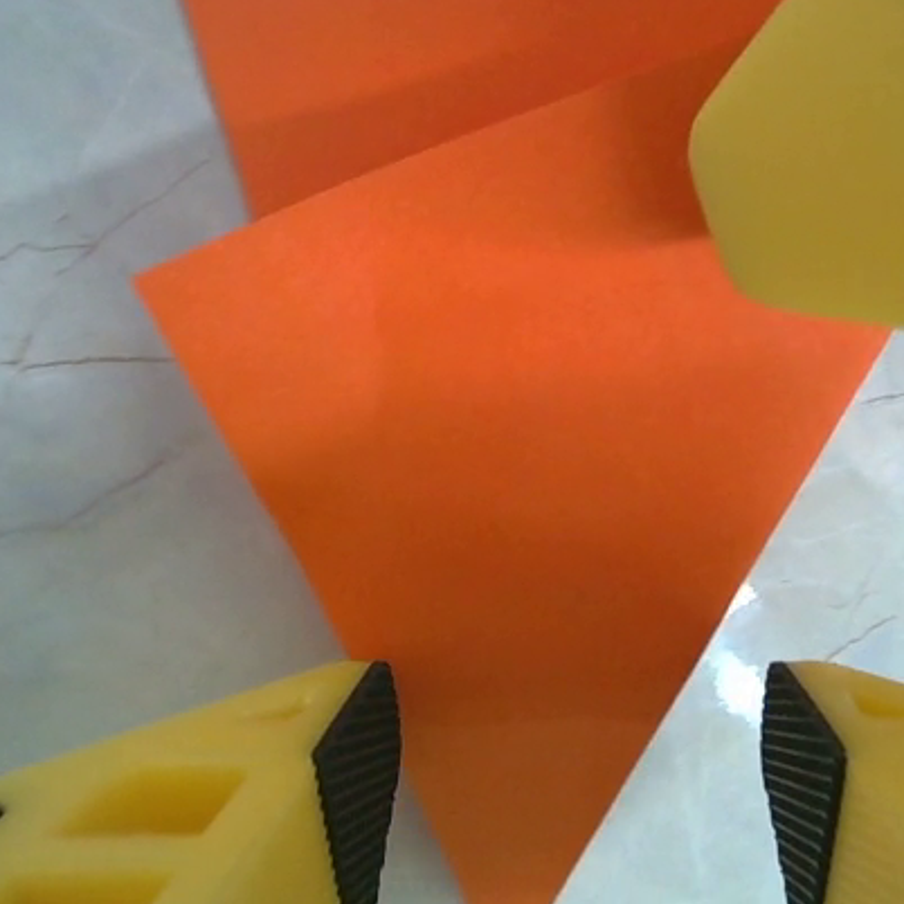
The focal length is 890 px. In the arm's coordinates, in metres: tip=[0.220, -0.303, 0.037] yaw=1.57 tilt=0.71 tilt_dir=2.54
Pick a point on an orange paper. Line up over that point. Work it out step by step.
Orange paper: at (518, 426)
Spot straight below the gripper: (512, 672)
Error right in the image: about -0.001 m
Error up in the image: about 0.030 m
Image right, in the arm's axes = (cos(yaw), sin(yaw)) = (cos(1.57), sin(1.57)) = (0.001, 1.000)
Image up, in the arm's axes = (-sin(yaw), cos(yaw)) = (-1.000, 0.001)
Move = error right * image right + error up * image up = -0.001 * (0.001, 1.000) + 0.030 * (-1.000, 0.001) = (-0.030, -0.001) m
Target = tip + move = (0.220, -0.303) + (-0.030, -0.001) = (0.190, -0.304) m
Distance to move = sqrt((-0.030)^2 + (-0.001)^2) = 0.030 m
Lined up before moving (within 0.02 m)? 0.030 >= 0.02, so no
